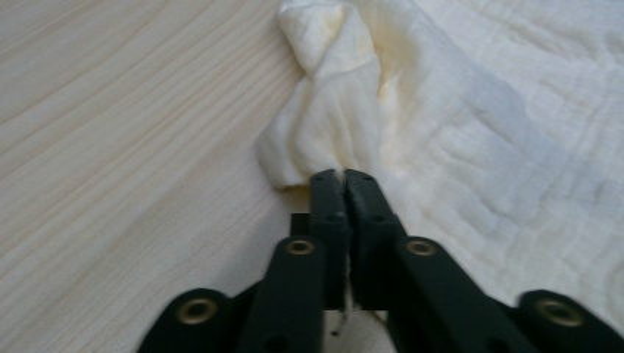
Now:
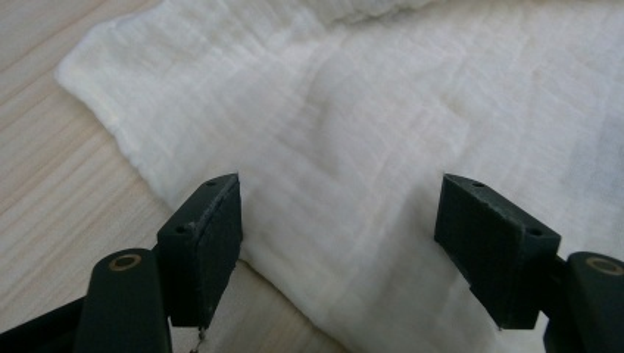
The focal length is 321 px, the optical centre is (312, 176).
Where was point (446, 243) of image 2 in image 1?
on the gripper
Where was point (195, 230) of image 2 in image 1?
on the gripper
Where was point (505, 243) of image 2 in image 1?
on the gripper
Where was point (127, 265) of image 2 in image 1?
on the gripper
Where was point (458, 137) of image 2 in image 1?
hidden
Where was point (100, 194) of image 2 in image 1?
[18, 313]
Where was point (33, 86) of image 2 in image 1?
out of view
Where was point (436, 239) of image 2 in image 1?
moved
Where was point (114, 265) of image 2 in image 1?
on the gripper
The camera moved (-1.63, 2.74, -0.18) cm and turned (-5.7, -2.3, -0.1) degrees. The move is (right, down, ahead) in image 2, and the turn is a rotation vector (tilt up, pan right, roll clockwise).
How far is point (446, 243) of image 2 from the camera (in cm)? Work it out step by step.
In image 1: it moves with the camera, so can't triangulate
Depth by eye ≈ 9.1 cm
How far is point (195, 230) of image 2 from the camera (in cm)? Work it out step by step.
In image 1: it moves with the camera, so can't triangulate
Depth by eye ≈ 6.5 cm
